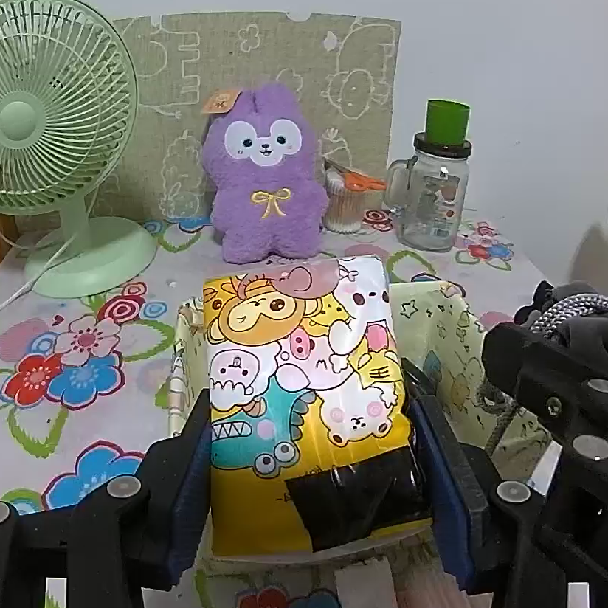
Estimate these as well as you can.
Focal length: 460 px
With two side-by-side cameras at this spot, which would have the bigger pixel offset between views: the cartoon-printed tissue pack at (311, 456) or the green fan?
the cartoon-printed tissue pack
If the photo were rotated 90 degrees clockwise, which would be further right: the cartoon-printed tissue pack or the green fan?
the green fan
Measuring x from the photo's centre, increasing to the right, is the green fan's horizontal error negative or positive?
negative
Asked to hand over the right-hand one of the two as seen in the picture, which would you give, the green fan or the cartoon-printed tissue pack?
the cartoon-printed tissue pack
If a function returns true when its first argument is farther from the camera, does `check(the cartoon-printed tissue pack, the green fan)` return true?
no
